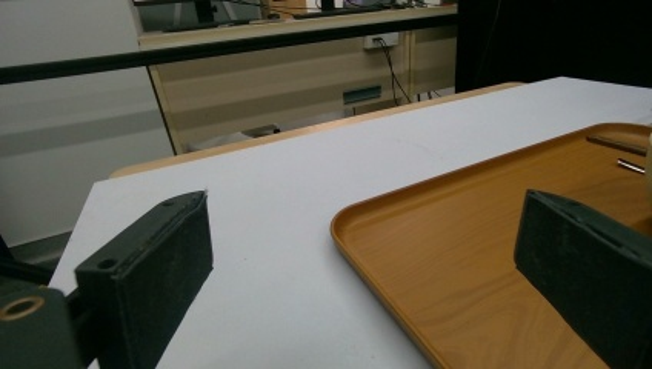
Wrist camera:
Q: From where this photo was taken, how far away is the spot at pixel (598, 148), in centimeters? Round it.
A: 34 cm
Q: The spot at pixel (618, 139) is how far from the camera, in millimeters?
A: 357 mm
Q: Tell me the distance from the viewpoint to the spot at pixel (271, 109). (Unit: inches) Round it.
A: 57 in
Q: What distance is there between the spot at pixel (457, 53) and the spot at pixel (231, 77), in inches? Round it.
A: 39 in
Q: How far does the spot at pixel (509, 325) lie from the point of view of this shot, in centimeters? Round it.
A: 17 cm
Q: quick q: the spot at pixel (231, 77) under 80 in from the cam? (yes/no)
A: yes
